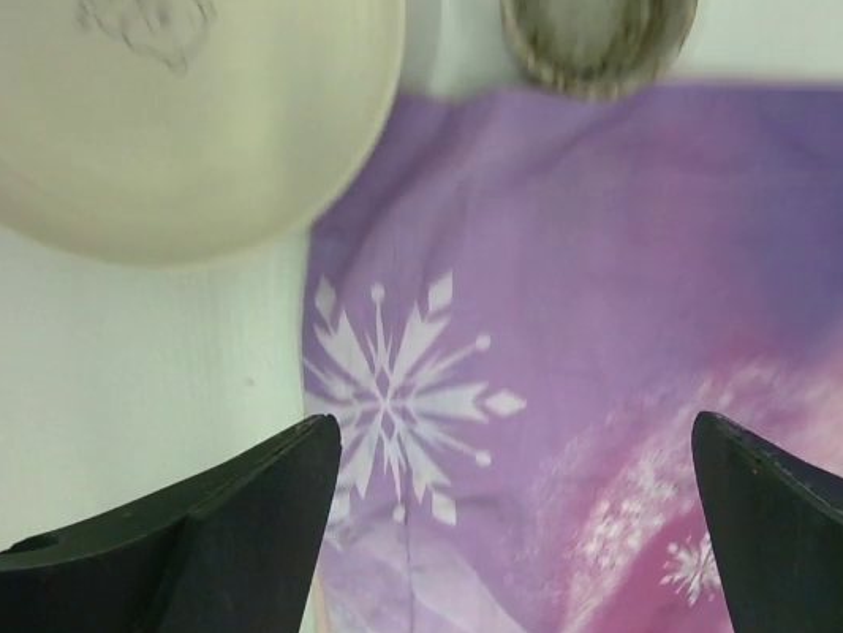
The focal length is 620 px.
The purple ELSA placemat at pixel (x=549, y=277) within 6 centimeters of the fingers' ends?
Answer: nope
